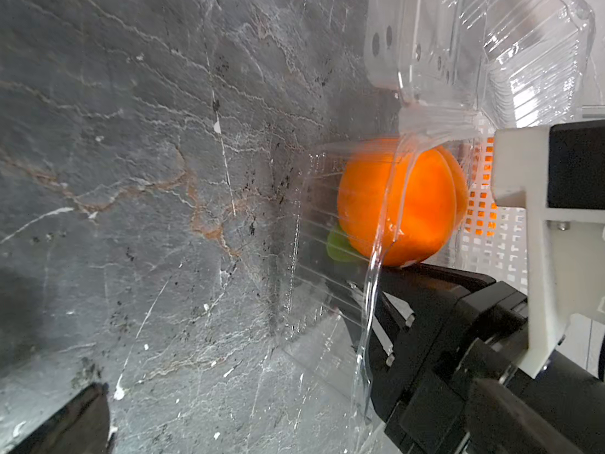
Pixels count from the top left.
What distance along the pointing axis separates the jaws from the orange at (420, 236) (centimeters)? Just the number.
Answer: 8.9
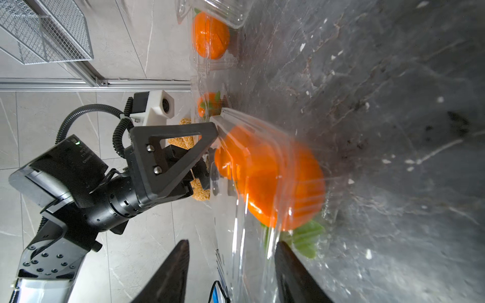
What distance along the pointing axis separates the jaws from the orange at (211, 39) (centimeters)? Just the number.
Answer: 23.5
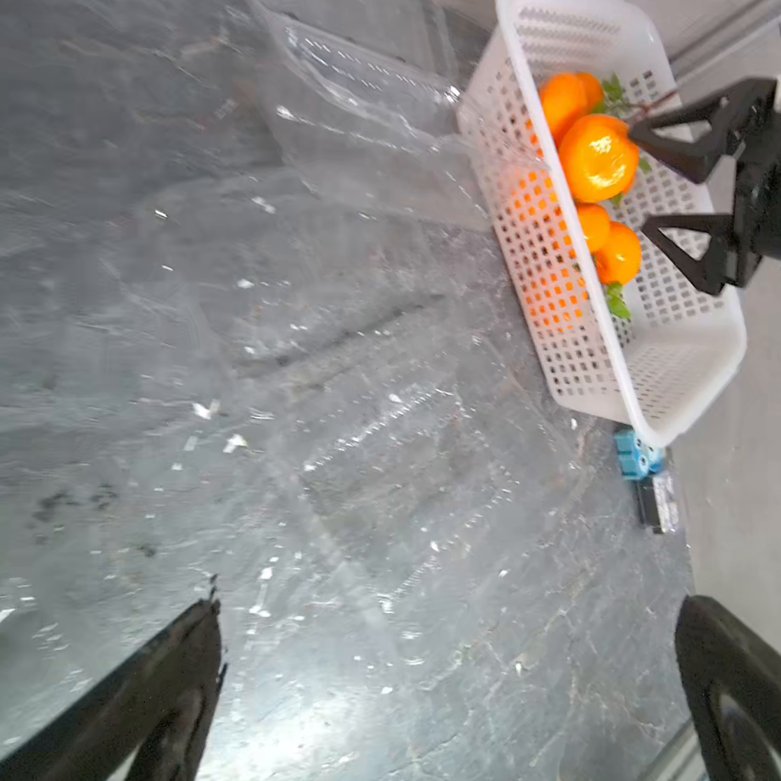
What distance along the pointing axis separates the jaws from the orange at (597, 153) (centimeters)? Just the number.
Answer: 36.8
